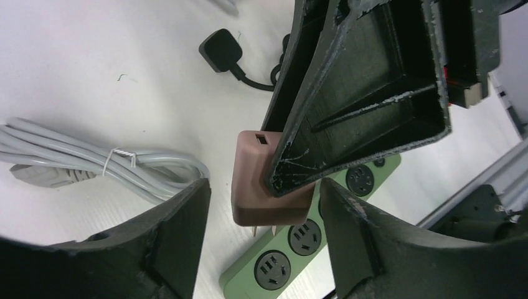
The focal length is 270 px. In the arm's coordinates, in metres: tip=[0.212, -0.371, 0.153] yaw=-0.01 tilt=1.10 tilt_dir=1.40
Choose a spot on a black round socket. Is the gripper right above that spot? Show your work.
Black round socket: at (272, 265)
Where the gripper would land: (264, 184)
Gap right in the image: about 0.041 m
Gap up in the image: about -0.067 m
Image right, in the arm's axes = (cos(yaw), sin(yaw)) = (cos(-0.01), sin(-0.01)) = (1.000, -0.010)
Image up, in the arm's axes = (-sin(yaw), cos(yaw)) = (0.010, 1.000)
Move = gap right * image right + gap up * image up = 0.041 * (1.000, -0.010) + (-0.067) * (0.010, 1.000) = (0.040, -0.067) m
Goal = tip + move = (0.212, -0.371) + (0.040, -0.067) = (0.252, -0.438) m
Distance to move = sqrt(0.040^2 + (-0.067)^2) = 0.078 m
Lined up (within 0.02 m)? 0.078 >= 0.02, so no
